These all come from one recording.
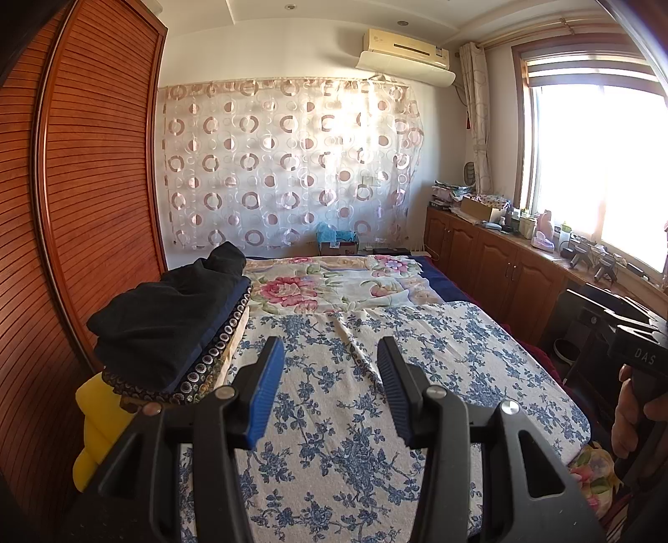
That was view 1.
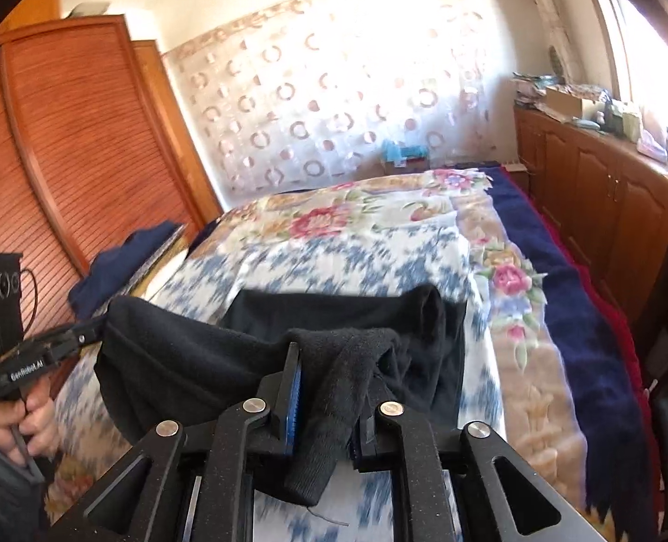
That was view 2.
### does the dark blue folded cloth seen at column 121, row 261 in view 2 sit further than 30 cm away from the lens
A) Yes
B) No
A

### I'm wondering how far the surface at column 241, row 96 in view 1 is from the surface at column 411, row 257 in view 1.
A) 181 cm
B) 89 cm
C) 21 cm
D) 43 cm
A

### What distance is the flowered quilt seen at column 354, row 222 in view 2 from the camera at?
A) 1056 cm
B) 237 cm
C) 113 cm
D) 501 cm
C

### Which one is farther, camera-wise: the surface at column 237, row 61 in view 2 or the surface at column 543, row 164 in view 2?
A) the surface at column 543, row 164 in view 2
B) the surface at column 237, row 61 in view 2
B

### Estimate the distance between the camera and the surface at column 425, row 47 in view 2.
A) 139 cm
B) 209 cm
A

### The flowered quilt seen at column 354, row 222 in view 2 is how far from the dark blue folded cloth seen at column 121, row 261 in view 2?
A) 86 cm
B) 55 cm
A

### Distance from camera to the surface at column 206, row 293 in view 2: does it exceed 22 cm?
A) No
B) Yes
B

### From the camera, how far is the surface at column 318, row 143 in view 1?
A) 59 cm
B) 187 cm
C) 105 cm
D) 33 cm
B

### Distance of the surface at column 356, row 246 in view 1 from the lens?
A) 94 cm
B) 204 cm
B

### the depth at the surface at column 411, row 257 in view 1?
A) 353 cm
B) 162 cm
B

